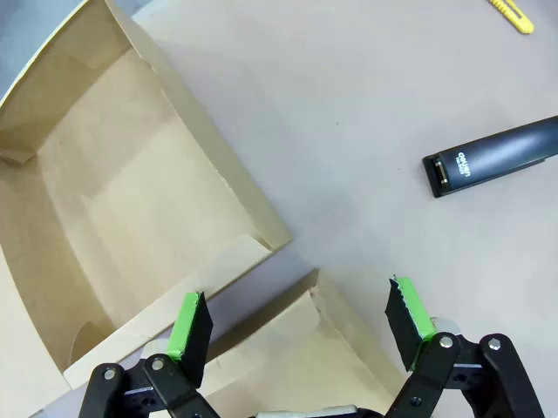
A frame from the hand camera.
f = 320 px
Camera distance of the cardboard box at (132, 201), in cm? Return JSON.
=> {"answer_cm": 25.1}
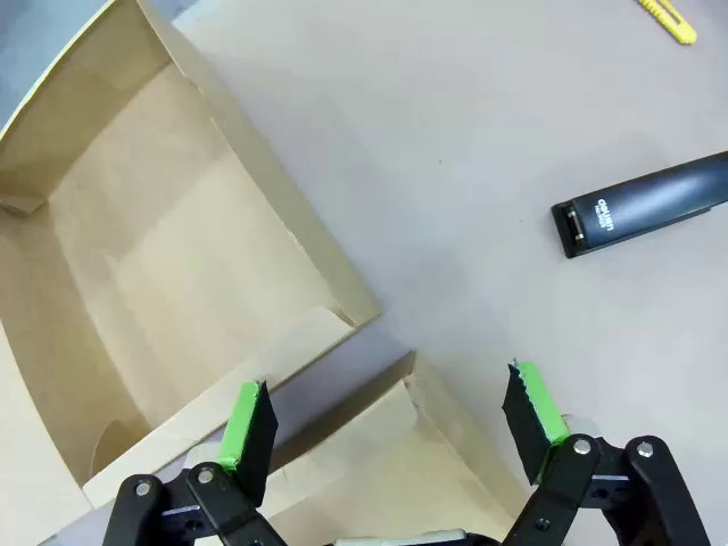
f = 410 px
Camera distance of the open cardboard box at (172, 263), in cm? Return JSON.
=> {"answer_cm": 25.1}
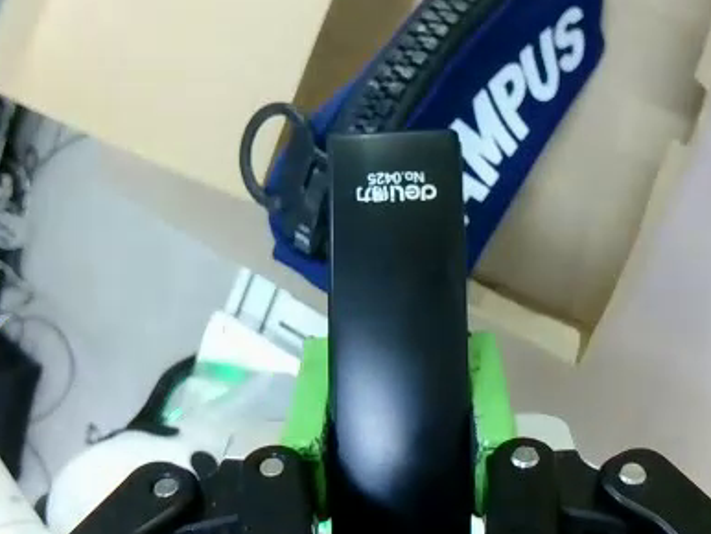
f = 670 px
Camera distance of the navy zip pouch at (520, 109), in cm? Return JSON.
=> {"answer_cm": 30.7}
